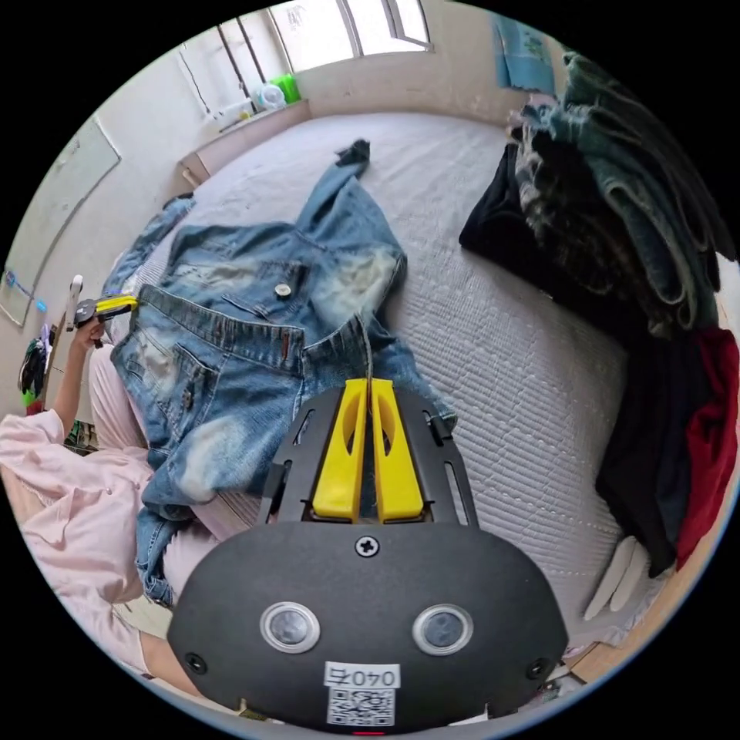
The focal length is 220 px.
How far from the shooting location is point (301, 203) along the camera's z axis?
0.376m

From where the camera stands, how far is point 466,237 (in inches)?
10.15

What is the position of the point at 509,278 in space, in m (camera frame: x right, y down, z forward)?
(0.196, -0.144, 0.254)

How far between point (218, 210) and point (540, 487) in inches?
39.80

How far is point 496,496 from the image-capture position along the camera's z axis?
0.179m

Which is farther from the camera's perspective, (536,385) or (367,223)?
(367,223)

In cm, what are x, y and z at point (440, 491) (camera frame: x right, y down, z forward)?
(2.2, 3.6, 6.3)

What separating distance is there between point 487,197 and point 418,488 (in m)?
0.386

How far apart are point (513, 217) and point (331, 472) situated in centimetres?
33.1

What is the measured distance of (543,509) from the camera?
0.163m

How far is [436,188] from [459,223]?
14.9cm

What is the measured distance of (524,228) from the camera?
0.192m

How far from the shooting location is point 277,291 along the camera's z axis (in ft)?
0.899

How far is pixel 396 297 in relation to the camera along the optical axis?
263 millimetres

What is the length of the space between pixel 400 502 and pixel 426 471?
0.049 feet

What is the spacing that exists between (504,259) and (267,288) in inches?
13.66

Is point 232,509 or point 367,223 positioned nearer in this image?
point 232,509

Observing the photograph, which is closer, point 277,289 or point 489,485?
point 489,485

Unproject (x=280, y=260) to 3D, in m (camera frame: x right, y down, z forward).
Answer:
(-0.149, -0.191, 0.300)

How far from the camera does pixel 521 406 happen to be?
204 mm

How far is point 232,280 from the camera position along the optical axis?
30.6 centimetres
